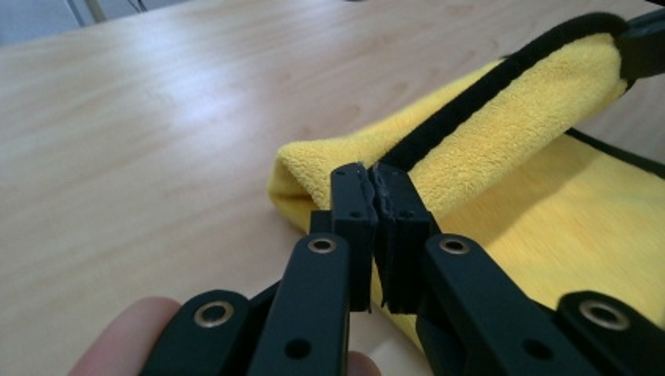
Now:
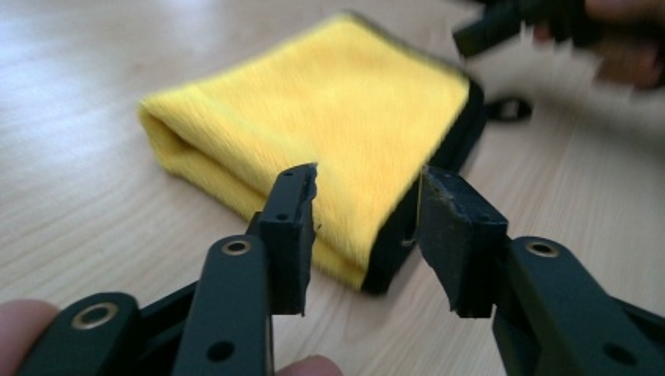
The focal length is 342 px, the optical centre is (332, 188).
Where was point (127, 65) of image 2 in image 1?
[297, 128]
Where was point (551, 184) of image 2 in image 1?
out of view
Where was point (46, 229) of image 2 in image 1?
hidden
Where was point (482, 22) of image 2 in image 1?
out of view
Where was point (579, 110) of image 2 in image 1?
out of view
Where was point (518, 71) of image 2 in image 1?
out of view
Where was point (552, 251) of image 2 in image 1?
on the gripper
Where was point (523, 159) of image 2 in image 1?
out of view
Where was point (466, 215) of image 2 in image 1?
on the gripper
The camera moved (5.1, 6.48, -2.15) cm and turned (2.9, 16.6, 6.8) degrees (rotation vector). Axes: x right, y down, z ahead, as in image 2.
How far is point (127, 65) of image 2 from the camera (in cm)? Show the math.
Match in image 1: (297, 128)
Lens distortion: small
Without the rotation = (297, 128) rotated by (-2.9, -16.6, -6.8) degrees = (185, 153)
Parallax in y = 153 − 65 = 88 px
Pixels from centre = 153 − 188 = -35 px
Depth = (focal length × move down − pixels from centre × move ahead) ÷ parallax = (342 × 6.48 − (-35) × (-2.15)) ÷ 88 = (2216.16 − 75.25) ÷ 88 = 2140.91 ÷ 88 = 24.3 cm
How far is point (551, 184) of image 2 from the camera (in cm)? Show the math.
Match in image 1: out of view, so can't triangulate
Depth ≈ 22.1 cm
